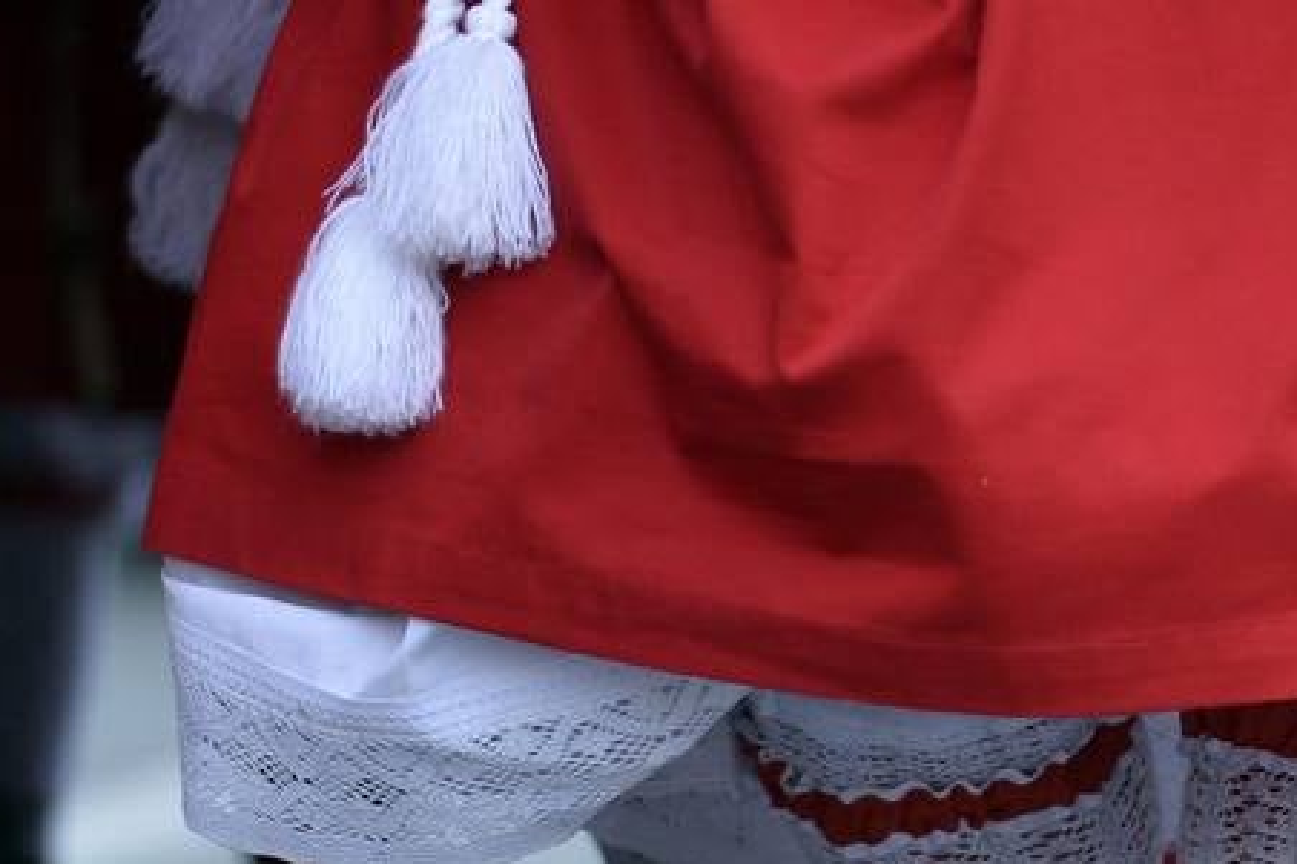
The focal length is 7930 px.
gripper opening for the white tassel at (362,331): 0.05 meters
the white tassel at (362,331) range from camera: 2.42 meters
